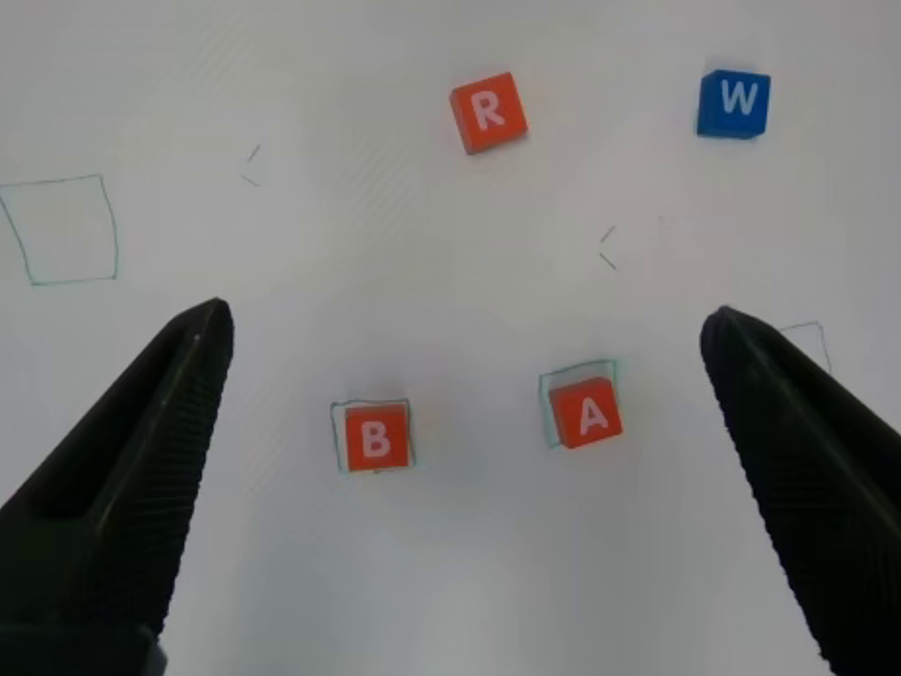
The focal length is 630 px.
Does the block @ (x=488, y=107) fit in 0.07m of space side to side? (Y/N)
Y
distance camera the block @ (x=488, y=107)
around 30.2cm
